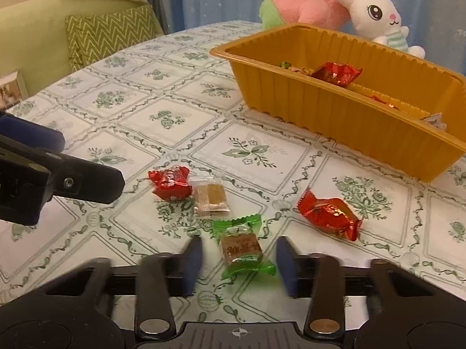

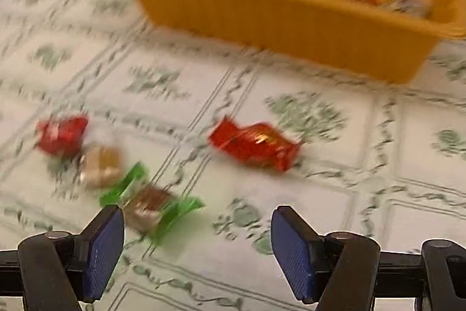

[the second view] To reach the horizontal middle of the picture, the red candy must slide right.
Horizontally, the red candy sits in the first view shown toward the right.
